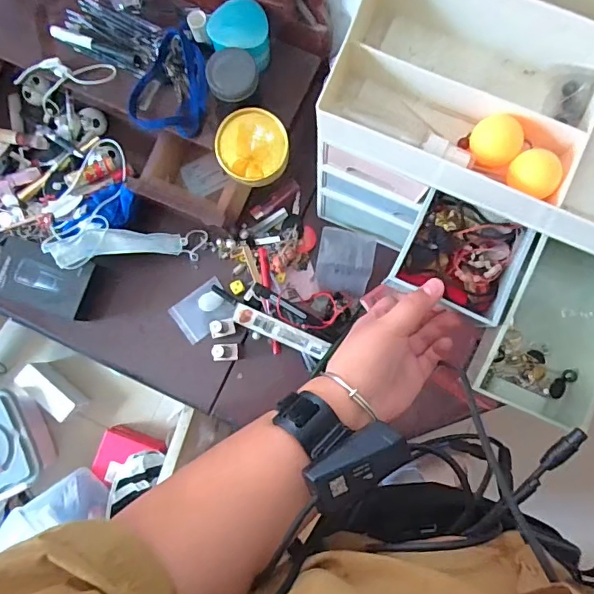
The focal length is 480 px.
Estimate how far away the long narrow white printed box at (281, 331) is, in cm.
62.6
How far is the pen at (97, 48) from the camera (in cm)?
59.5
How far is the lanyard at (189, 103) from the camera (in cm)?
57.1
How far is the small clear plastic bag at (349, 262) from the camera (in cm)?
62.8
